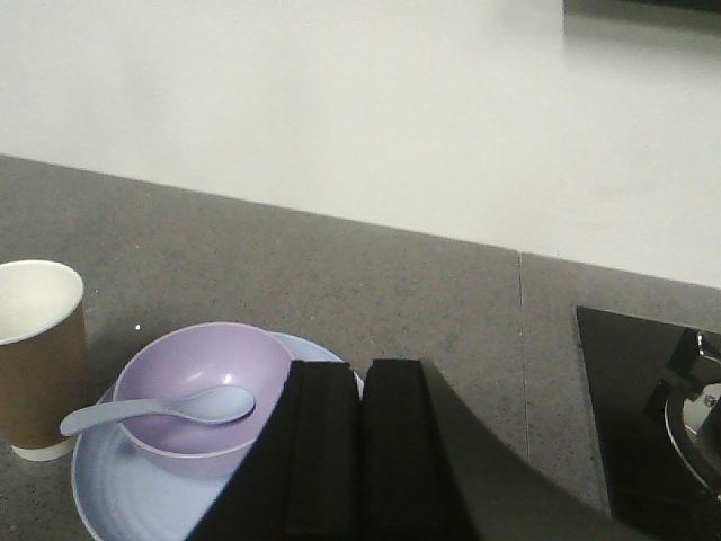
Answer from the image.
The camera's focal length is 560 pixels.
Along the viewing direction, how far away is point x=364, y=212? (Unit: centimetres)
=> 74.3
Is the camera more than 85 centimetres away from point x=495, y=281? Answer yes or no.
=> no
How far from the camera would you say point x=10, y=265 is? (Unit: centimetres)
=> 40.3
